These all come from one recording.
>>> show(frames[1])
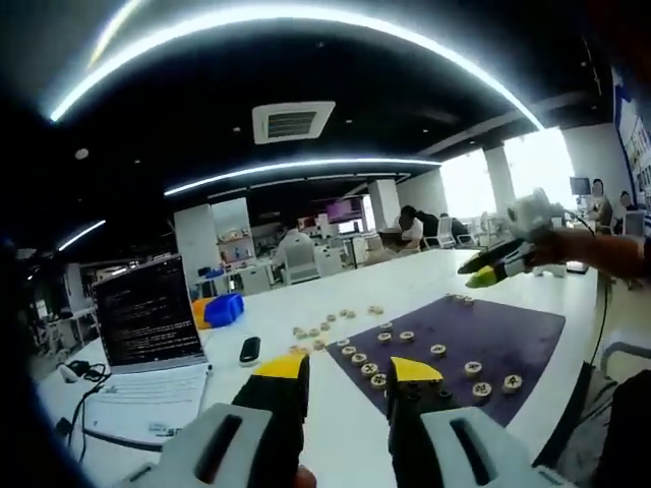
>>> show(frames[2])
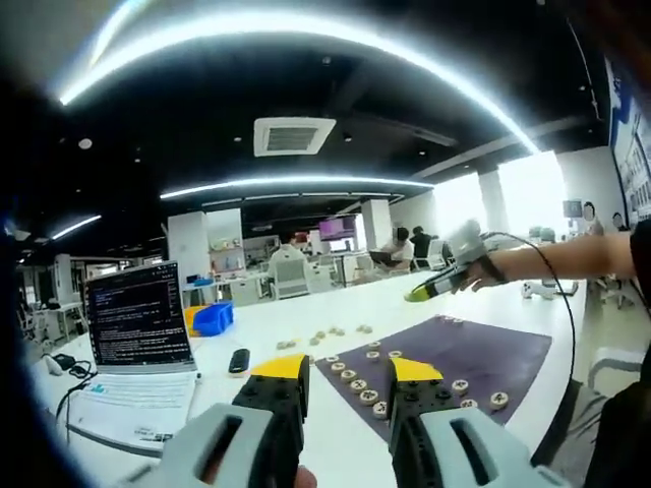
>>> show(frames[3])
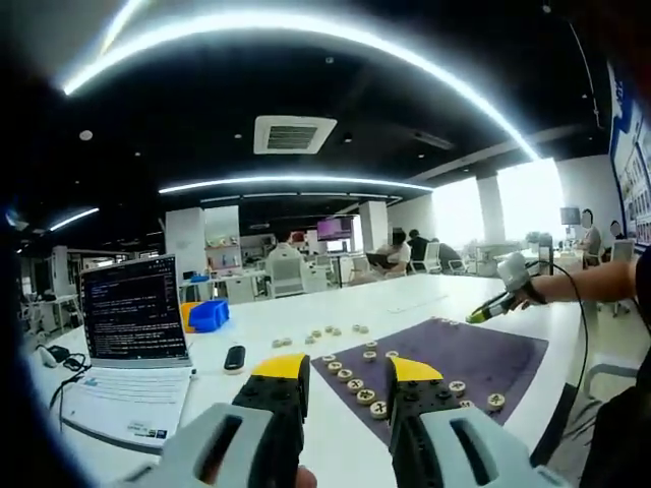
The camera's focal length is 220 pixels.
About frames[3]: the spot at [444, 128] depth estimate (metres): 2.68
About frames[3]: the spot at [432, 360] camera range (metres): 0.36
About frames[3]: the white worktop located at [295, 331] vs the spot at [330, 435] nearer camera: spot at [330, 435]
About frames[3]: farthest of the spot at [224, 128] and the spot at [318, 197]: spot at [318, 197]
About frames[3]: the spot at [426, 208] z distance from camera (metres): 5.93
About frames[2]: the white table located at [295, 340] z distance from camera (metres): 0.56
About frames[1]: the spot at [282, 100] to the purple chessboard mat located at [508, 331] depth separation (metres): 1.46
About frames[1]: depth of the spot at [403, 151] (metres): 4.53
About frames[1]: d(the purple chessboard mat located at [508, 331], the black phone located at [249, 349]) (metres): 0.55
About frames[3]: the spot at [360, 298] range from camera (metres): 0.97
